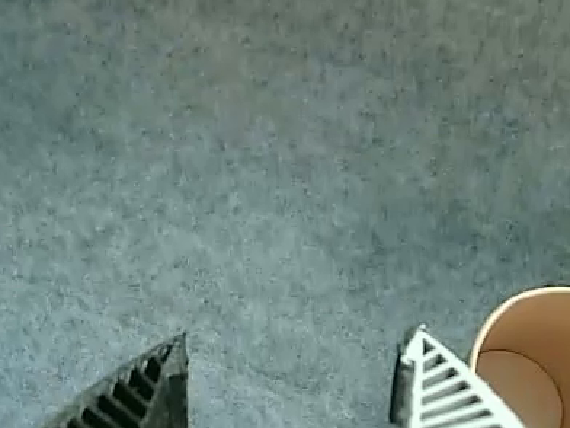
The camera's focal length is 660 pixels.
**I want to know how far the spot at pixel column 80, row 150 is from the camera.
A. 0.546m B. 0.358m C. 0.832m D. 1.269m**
B

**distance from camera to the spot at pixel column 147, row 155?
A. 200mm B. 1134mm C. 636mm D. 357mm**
D

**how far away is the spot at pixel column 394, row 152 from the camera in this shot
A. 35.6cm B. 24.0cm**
A

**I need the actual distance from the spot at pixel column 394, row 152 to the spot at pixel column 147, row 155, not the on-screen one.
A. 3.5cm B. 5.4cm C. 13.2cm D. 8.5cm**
C

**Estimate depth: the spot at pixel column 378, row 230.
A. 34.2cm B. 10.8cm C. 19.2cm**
A

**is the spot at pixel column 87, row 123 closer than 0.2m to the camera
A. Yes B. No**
B

